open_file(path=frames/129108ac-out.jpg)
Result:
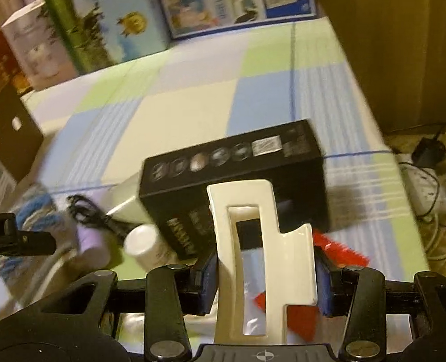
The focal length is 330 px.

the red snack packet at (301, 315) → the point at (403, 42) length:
68.8 cm
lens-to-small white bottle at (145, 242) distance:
23.3 cm
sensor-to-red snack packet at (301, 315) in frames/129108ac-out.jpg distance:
19.3 cm
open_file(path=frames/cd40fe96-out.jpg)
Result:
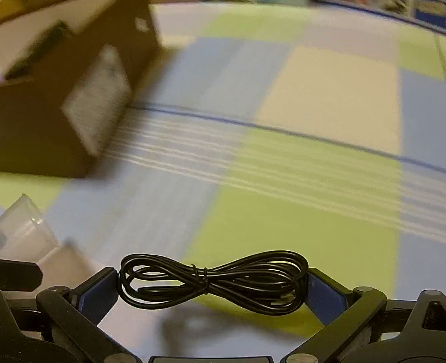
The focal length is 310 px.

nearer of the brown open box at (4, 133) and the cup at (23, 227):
the cup
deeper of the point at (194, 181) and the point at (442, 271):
the point at (194, 181)
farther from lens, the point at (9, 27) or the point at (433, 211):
the point at (9, 27)
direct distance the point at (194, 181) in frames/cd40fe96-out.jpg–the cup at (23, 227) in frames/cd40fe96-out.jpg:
14.1 cm
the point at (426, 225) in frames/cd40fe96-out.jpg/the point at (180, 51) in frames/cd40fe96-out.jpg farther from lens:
the point at (180, 51) in frames/cd40fe96-out.jpg
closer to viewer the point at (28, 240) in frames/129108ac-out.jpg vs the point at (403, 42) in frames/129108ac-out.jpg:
the point at (28, 240) in frames/129108ac-out.jpg
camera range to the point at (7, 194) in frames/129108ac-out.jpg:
37.5 cm
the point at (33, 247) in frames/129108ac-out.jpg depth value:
21.6 cm
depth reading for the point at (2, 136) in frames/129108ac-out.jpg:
38.5 cm
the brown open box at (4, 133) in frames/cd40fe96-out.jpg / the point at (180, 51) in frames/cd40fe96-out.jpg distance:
26.2 cm
